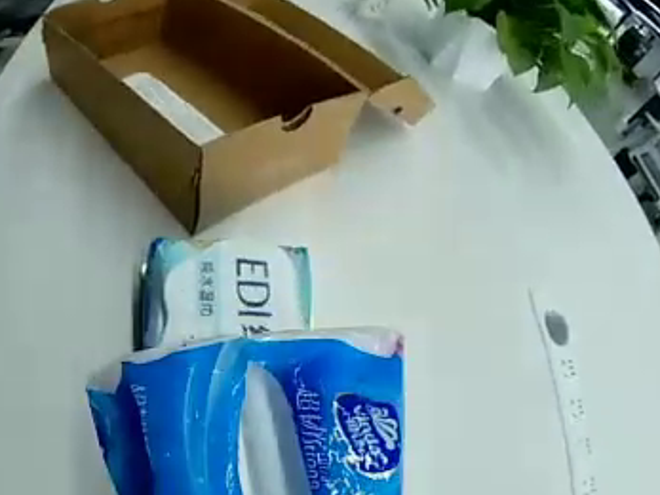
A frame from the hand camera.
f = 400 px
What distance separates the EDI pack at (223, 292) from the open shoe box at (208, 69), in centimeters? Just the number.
31.9
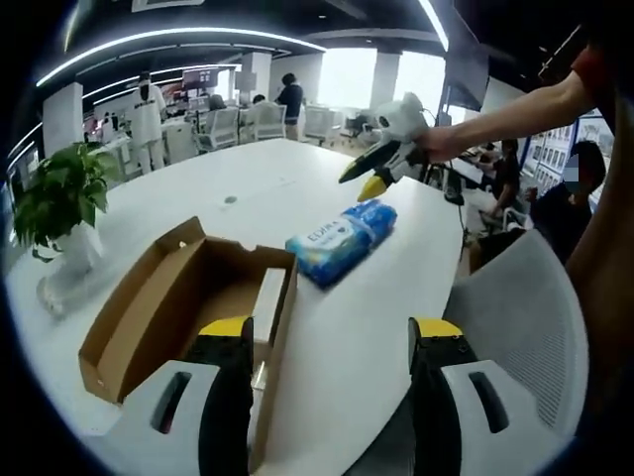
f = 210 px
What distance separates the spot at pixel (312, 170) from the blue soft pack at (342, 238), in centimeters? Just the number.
52.2
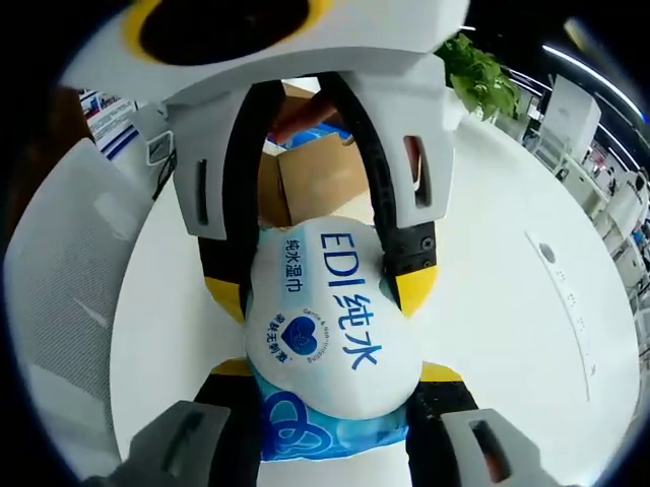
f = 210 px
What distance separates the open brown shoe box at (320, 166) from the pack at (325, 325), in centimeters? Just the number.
13.4
